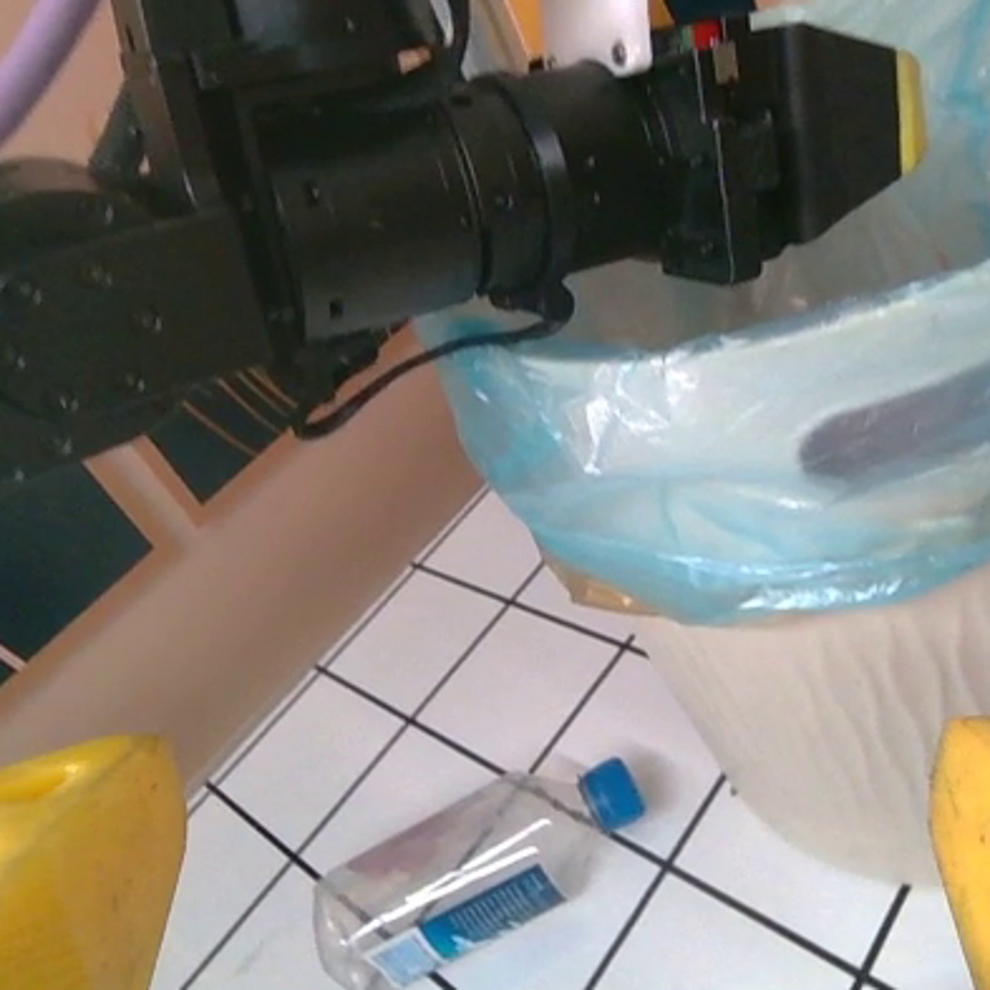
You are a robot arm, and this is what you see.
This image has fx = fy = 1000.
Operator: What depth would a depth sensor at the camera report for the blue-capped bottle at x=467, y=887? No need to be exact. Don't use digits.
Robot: Eighteen inches
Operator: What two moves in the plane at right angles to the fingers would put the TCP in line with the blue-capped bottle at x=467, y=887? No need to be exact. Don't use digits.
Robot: One inch left; thirteen inches down
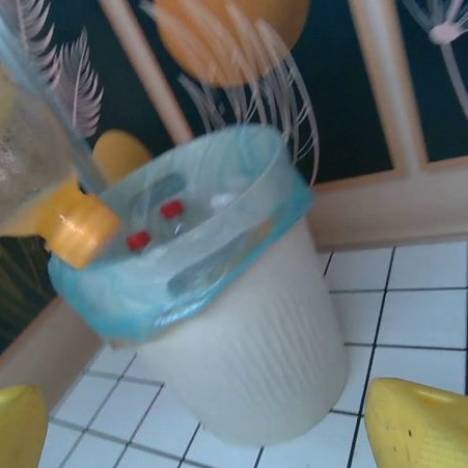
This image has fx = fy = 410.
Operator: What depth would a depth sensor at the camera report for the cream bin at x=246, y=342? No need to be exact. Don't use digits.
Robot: Fifteen inches
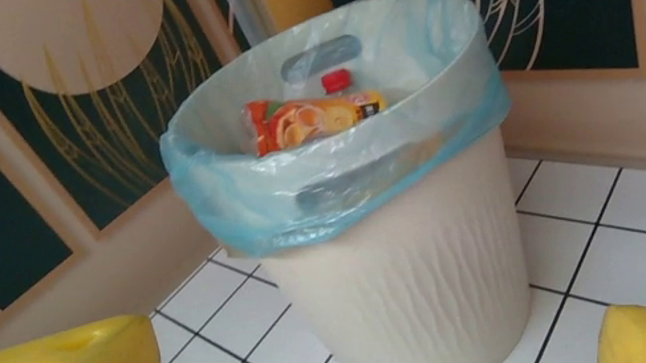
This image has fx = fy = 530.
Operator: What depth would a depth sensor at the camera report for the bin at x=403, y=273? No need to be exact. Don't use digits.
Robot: Fifteen inches
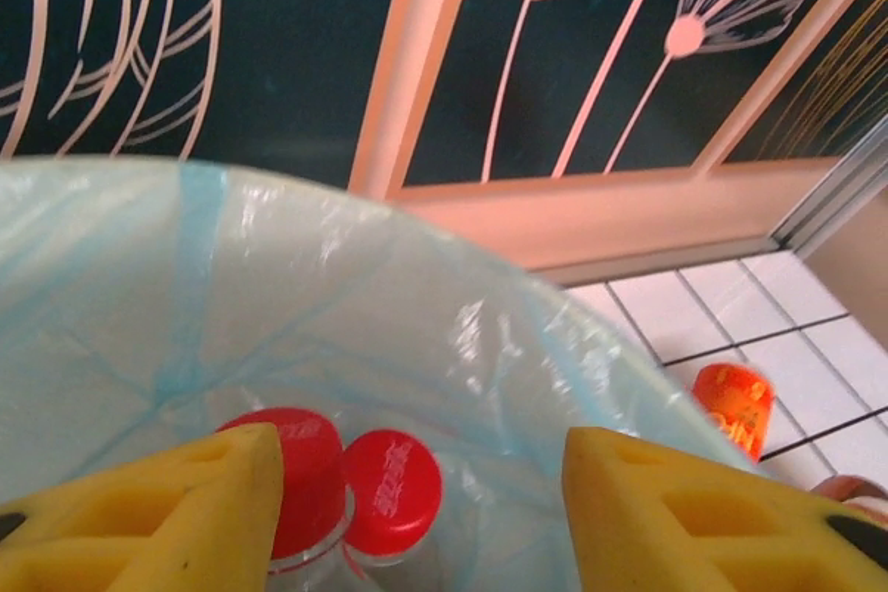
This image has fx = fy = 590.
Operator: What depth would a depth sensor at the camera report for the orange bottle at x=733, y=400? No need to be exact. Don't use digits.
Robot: Eighteen inches
